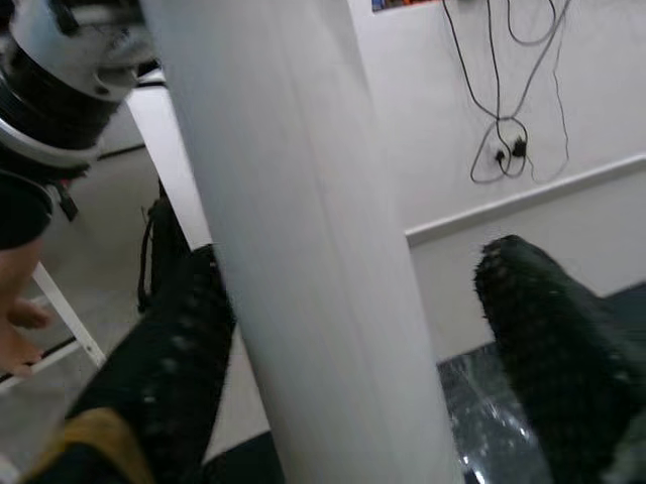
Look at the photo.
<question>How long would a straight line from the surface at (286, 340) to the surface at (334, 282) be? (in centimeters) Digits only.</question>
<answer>1.6</answer>
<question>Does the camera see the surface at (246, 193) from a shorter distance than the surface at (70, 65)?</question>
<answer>yep</answer>
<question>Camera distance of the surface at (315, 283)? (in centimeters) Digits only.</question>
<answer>7.0</answer>
